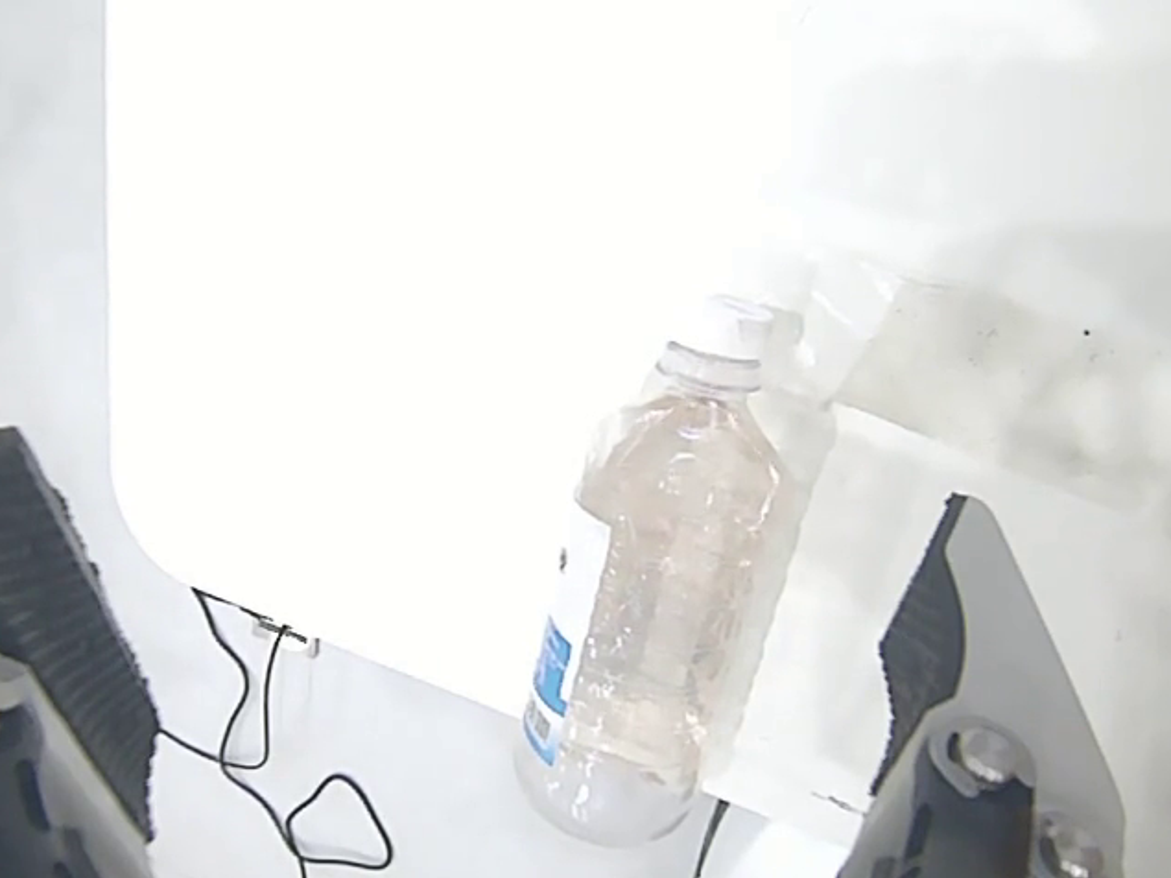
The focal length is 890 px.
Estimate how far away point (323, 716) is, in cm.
123.0
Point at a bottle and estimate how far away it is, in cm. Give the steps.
Location: (661, 565)
Endpoints: (601, 843), (731, 300)
Size in pixels = √((731 - 601)² + (843 - 300)²) = 558 px
Actual size ≈ 18.5 cm
Distance = focal length · actual size / size in pixels = 890 · 18.5 / 558 = 29.5 cm
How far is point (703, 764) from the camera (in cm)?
30.0
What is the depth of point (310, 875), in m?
1.327
